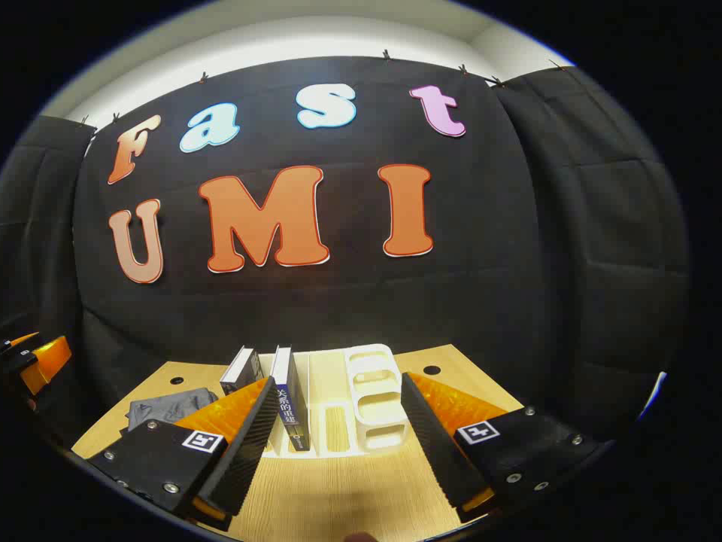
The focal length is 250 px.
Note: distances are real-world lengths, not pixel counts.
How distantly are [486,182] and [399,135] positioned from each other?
33.7 centimetres

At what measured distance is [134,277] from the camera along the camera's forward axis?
54.4 cm

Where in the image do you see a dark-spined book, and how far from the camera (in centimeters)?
[291,403], 32.5 centimeters

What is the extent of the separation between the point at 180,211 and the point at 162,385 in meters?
0.651

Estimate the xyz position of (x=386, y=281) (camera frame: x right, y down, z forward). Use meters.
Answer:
(0.074, 0.036, 0.698)

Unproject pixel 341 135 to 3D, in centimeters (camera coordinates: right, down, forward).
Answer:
(-4.0, -43.5, 58.0)

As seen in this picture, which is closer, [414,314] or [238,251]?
[238,251]

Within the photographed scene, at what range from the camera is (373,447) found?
34.4cm

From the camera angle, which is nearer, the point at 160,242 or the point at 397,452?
the point at 397,452

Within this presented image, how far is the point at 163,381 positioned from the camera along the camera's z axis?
0.525 metres

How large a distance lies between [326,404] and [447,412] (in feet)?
1.818

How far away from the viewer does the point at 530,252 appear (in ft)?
2.531

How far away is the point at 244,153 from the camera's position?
0.547 meters

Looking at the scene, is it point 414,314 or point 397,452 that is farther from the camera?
point 414,314

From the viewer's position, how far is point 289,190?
582 millimetres

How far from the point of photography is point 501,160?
67.8 centimetres

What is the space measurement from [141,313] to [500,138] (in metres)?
1.512

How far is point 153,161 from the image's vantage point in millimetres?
480

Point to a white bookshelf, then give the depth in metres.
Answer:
[366, 400], 0.387 metres
